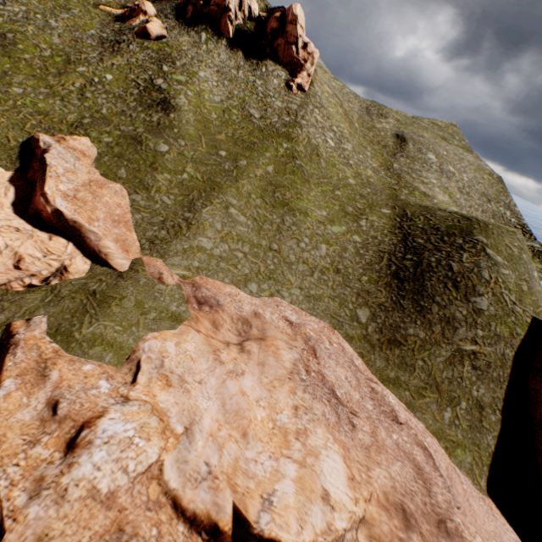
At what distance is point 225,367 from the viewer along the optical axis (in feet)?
57.7

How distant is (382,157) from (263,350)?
43007mm

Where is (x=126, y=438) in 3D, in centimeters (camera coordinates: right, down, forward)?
(-664, 769, 1245)

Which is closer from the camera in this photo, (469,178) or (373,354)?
(373,354)

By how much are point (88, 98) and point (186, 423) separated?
37.0m

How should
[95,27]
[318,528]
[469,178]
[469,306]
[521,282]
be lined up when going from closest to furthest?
1. [318,528]
2. [469,306]
3. [521,282]
4. [95,27]
5. [469,178]

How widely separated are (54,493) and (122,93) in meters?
39.0

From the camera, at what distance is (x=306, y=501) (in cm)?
1340

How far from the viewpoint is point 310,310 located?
23625mm

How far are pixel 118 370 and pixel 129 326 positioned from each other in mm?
2870

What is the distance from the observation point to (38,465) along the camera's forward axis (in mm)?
11367

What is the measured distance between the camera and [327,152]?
38938 millimetres

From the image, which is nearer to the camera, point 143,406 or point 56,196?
point 143,406

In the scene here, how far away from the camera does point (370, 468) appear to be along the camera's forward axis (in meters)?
15.6

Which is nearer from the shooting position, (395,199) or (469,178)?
(395,199)

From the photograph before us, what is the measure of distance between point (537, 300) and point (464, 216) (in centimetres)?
1069

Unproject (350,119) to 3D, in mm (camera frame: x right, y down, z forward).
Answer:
(14892, -28431, 50969)

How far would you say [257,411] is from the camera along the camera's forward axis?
15914mm

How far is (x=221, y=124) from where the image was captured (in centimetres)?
3509

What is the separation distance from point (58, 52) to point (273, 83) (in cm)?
2863

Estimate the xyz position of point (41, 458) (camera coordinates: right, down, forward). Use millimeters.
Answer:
(-9807, 8030, 11602)

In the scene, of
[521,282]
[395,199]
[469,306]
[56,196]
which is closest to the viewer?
[56,196]

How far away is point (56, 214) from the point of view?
20344 millimetres
